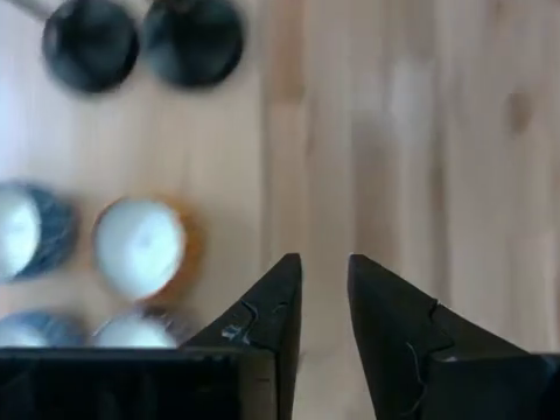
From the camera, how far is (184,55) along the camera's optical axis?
235mm

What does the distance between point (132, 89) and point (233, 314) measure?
0.723 ft

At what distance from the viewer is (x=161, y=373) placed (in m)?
0.035

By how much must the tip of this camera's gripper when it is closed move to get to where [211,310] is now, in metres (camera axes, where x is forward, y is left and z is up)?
(0.126, 0.055, -0.043)

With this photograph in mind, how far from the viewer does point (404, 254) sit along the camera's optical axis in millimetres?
355

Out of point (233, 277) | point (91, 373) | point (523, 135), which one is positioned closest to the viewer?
point (91, 373)

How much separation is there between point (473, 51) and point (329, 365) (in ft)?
1.079

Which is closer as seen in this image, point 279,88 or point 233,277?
point 233,277

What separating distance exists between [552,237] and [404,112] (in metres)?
0.175

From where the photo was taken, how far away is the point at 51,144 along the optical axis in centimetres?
25.8

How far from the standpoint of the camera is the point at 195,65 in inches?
9.25

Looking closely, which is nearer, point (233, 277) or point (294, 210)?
point (233, 277)

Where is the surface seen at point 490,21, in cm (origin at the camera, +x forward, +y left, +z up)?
(34.4, -19.6, 17.5)

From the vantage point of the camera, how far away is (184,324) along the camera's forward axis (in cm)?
23.3

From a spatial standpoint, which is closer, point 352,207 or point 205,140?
point 205,140

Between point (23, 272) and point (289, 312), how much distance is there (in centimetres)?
22.1

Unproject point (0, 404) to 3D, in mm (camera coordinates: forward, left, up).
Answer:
(37, 27, -19)

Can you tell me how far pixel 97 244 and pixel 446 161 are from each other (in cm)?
29.9

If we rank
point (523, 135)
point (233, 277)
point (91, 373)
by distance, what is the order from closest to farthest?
point (91, 373), point (233, 277), point (523, 135)

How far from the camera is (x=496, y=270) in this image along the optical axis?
33.9 cm

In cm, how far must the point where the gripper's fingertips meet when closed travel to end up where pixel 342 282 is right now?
26.6

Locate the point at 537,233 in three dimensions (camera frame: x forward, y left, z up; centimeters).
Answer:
(33.3, -23.3, -2.2)

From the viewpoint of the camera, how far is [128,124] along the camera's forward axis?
0.247 m

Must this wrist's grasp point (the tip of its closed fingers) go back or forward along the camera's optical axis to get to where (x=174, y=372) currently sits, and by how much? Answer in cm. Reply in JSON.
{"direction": "back", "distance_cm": 7.4}

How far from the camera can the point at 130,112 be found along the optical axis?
0.247 meters

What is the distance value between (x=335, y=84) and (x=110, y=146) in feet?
0.723

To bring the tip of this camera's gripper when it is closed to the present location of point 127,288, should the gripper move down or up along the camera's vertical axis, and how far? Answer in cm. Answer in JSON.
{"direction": "down", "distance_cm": 2.8}
